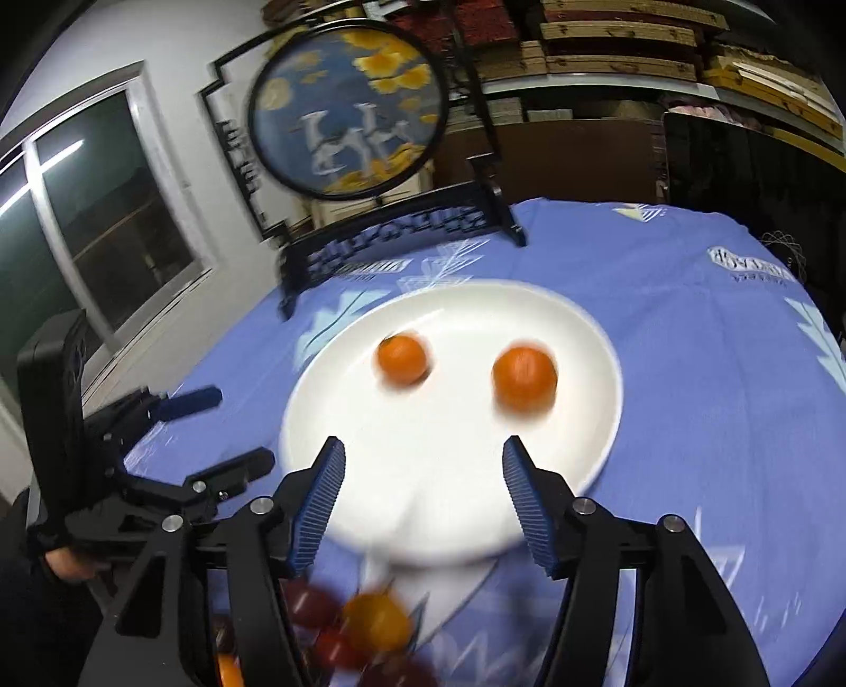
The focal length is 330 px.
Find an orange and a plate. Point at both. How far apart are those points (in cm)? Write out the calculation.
Orange: at (524, 370), depth ≈ 20.4 cm
Plate: at (424, 494), depth ≈ 20.0 cm
Offset across the image ≈ 10.4 cm
Depth offset = 20.4 - 20.0 = 0.4 cm
Straight-line distance = sqrt(offset across the image^2 + depth offset^2) = sqrt(10.4^2 + 0.4^2) = 10.4 cm
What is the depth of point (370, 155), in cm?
40.8
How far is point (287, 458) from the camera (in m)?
0.215
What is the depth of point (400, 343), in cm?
26.2
